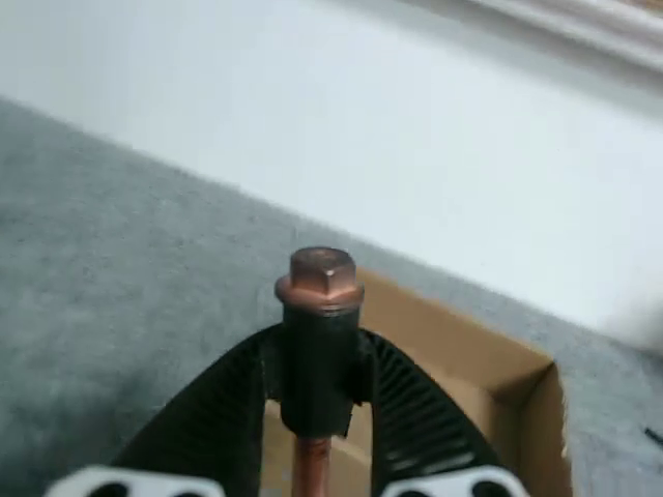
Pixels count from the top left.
(1) Need to know if the cardboard box near (461, 347) is further from the camera than point (575, 65).
Solution: nope
(2) the depth at point (520, 431) in meters?
Solution: 0.310 meters
(3) Can you see whether point (448, 245) or point (74, 465) is farther from the camera?
Solution: point (448, 245)
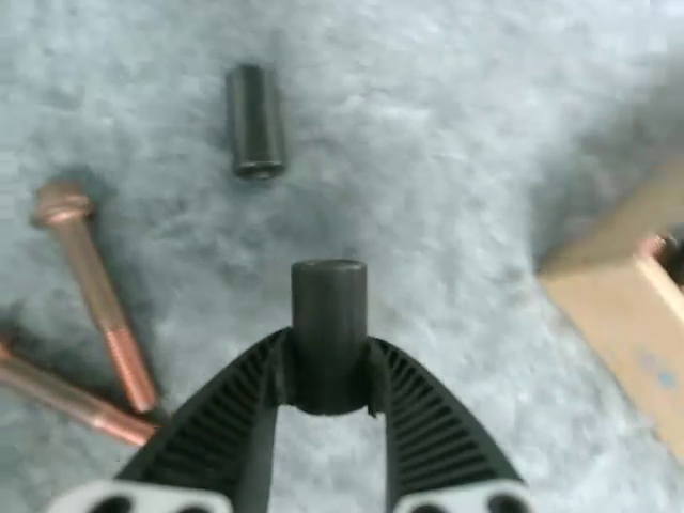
(4) Need to know if point (168, 472) is further from the camera than the held sleeve near (329, 321).
Solution: nope
(5) the depth at point (508, 86) in meters?
Solution: 0.188 meters
(6) Can you see whether point (68, 374) or point (333, 70) is farther from the camera?
Solution: point (333, 70)
